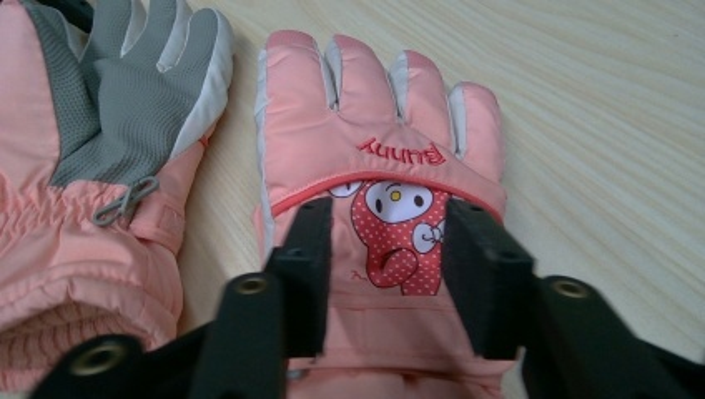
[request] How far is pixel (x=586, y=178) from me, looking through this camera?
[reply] approximately 6.6 inches
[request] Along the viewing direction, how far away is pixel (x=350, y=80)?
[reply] approximately 6.4 inches
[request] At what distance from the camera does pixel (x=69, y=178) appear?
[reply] approximately 5.8 inches
